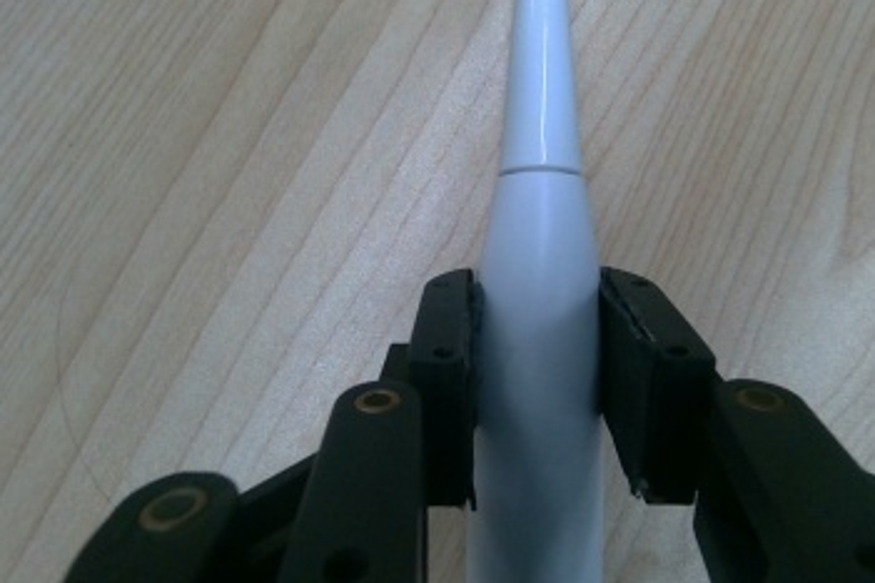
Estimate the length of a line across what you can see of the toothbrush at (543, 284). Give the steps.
True size: about 1.9 cm
Edge pixels: (482, 284), (597, 284)
Size in the image = 597 - 482 = 115 px
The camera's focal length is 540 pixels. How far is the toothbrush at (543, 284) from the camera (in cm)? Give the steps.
Depth = focal length * true size / size in the image = 540 * 1.9 / 115 = 8.9 cm
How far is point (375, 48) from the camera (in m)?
0.114
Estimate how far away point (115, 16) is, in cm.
11.3
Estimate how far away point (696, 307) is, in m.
0.114
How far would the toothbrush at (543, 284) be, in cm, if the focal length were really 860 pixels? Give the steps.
Depth = focal length * true size / size in the image = 860 * 1.9 / 115 = 14.2 cm
